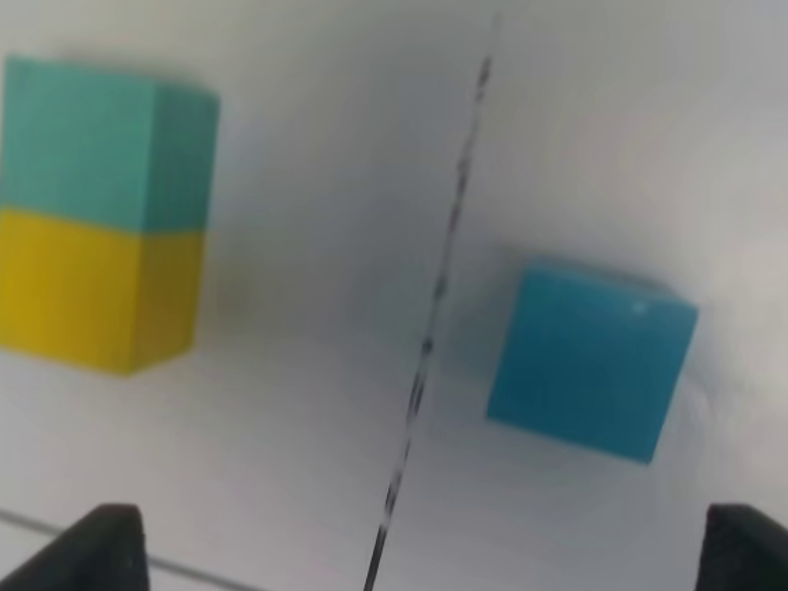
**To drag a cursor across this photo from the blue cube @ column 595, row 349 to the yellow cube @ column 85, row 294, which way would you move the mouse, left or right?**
left

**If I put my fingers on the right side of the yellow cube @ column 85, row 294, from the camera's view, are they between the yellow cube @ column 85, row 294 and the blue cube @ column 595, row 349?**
yes

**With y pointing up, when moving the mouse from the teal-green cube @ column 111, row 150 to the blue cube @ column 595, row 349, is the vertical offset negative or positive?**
negative

